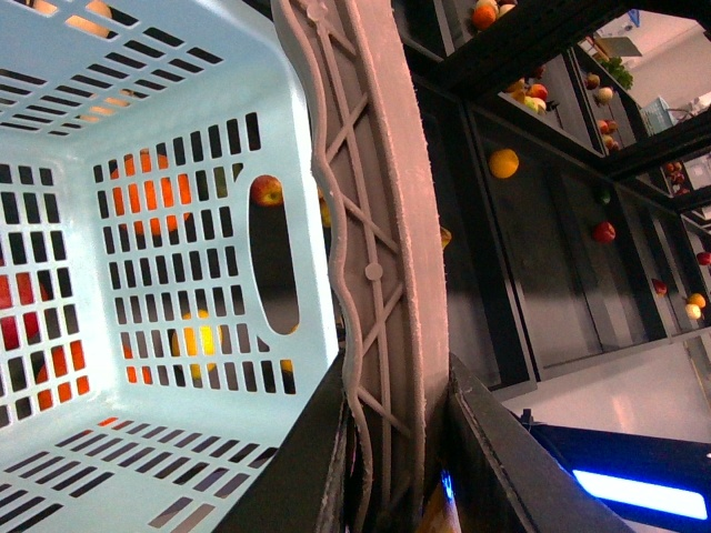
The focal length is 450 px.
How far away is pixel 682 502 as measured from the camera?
0.883ft

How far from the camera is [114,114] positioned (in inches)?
11.68

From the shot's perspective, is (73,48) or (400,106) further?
(73,48)

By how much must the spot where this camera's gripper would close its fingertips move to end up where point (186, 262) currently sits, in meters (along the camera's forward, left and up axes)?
(0.187, 0.119, 0.027)

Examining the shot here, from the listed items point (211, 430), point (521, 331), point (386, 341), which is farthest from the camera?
point (521, 331)

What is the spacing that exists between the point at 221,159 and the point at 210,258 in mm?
70

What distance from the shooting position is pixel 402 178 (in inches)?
3.07

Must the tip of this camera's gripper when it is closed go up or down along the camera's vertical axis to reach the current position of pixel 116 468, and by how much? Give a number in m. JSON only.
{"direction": "down", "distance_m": 0.100}

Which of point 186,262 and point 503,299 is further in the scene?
point 503,299

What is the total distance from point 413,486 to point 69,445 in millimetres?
306

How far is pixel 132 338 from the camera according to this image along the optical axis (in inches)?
12.86

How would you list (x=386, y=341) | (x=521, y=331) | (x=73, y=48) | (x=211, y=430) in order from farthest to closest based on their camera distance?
(x=521, y=331) > (x=211, y=430) > (x=73, y=48) > (x=386, y=341)

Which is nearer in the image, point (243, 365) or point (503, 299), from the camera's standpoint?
point (243, 365)

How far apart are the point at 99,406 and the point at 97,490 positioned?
3.68 inches

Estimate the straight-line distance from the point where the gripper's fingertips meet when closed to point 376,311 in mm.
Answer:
29

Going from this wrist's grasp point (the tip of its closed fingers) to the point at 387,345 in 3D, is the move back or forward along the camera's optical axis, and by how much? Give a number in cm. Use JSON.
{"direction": "back", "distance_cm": 2.4}

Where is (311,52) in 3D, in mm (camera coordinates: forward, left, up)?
(77, 8, 38)

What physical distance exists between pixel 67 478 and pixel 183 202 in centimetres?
18.6

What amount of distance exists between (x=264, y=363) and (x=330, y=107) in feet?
0.83

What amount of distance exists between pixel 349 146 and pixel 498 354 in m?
1.00

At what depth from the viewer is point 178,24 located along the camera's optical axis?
0.727ft

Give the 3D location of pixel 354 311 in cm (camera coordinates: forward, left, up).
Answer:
(7.6, 0.0, -0.7)

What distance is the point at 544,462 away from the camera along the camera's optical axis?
0.07 meters

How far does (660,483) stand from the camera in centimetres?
27.8

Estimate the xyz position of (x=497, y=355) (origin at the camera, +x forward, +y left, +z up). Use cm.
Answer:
(100.2, -32.2, -19.1)

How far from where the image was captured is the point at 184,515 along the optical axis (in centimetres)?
23.1

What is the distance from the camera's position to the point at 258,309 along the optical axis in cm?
30.1
